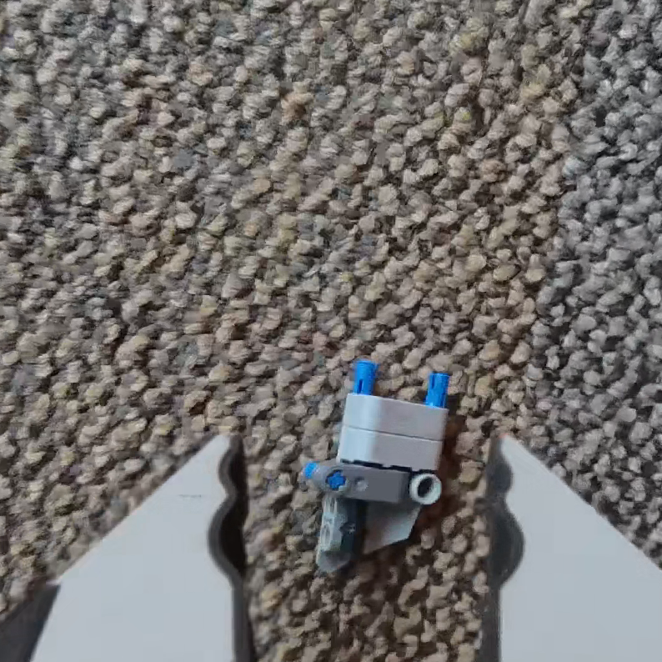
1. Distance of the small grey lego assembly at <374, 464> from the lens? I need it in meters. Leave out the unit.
0.16
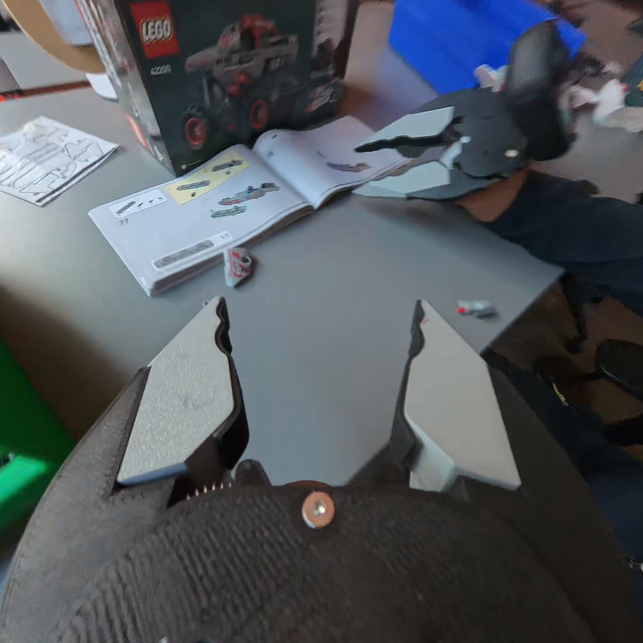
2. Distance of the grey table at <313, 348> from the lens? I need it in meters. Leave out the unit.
0.24
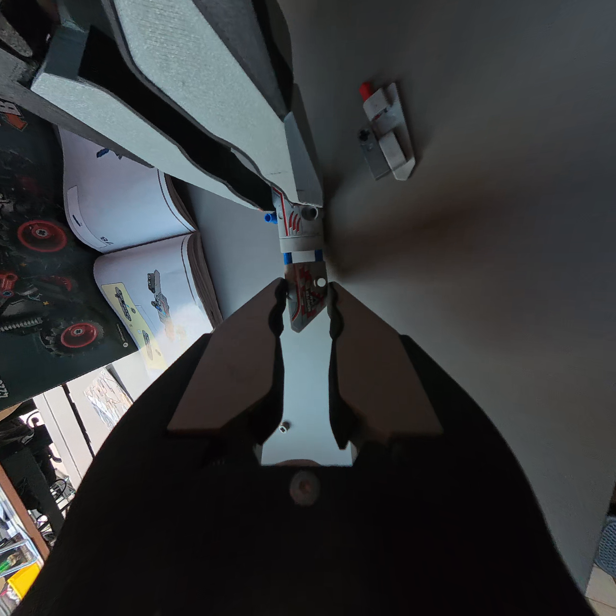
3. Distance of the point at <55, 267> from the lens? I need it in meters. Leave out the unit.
0.22
